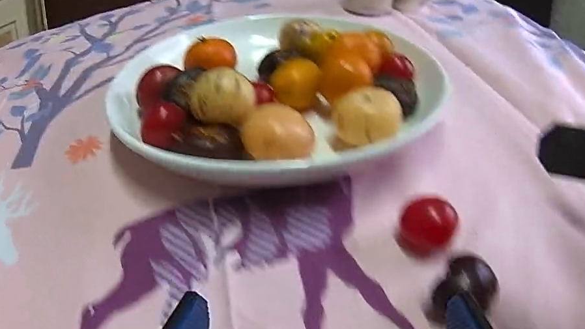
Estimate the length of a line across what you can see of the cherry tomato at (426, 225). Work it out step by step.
Physical span ~ 2.8 cm
Endpoints: (401, 217), (452, 235)
Apparent span = sqrt((452 - 401)**2 + (235 - 217)**2) = 54 px
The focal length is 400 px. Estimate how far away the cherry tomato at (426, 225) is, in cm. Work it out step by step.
Distance from the camera = focal length * physical span / apparent span = 400 * 2.8 / 54 = 20.7 cm
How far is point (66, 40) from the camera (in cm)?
45.1
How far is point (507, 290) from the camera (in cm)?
18.6
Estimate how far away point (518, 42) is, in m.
0.413
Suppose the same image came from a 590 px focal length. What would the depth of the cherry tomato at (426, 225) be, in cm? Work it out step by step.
Distance from the camera = focal length * physical span / apparent span = 590 * 2.8 / 54 = 30.6 cm
